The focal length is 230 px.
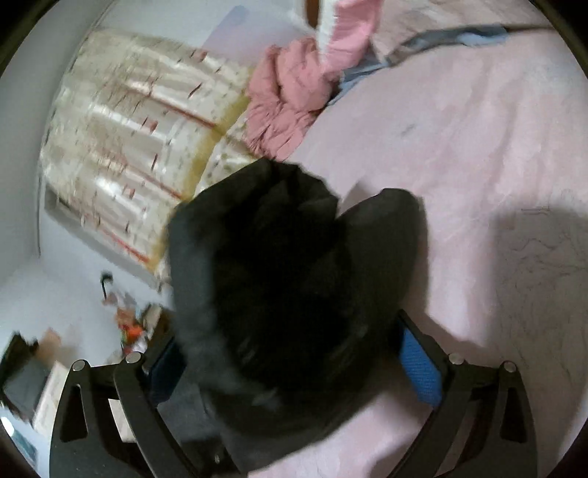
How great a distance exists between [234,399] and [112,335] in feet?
7.669

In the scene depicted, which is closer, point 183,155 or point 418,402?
point 418,402

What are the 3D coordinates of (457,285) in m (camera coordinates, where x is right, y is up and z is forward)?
(0.087, -0.021, 0.095)

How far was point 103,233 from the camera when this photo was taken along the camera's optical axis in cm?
127.8

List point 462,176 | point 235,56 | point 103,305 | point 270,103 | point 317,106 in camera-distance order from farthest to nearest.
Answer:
point 103,305 → point 235,56 → point 270,103 → point 317,106 → point 462,176

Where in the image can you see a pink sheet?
(478, 146)

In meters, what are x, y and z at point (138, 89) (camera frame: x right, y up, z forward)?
(-0.987, 0.998, 0.919)

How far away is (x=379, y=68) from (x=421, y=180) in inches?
17.16

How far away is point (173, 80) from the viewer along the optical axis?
95.8 centimetres

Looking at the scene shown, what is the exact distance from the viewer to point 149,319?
5.194ft

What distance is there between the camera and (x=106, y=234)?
128.0cm

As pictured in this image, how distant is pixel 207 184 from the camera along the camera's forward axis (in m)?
1.287

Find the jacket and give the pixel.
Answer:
[294, 275]

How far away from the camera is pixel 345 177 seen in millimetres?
307

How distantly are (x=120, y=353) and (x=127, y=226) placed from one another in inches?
41.13

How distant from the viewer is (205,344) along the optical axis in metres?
0.068

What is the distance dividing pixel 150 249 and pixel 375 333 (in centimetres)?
163.6

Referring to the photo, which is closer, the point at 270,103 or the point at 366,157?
the point at 366,157

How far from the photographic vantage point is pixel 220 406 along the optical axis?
0.231 ft

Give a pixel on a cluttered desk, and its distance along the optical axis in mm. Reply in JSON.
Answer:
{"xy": [129, 331], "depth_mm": 1502}
